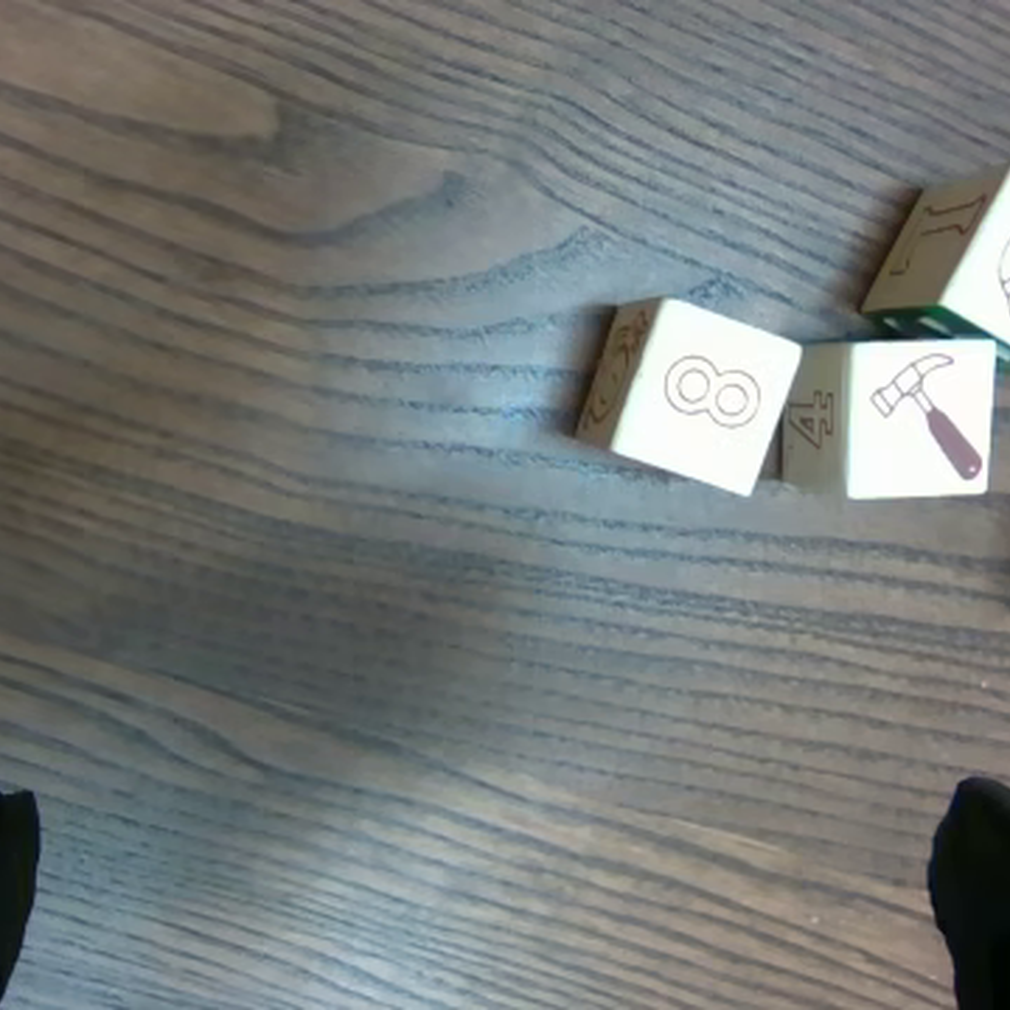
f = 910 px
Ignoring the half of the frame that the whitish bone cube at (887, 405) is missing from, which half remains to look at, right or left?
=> right
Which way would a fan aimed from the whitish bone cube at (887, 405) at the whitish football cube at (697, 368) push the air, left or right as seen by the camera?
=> left
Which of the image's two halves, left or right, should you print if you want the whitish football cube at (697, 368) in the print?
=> right
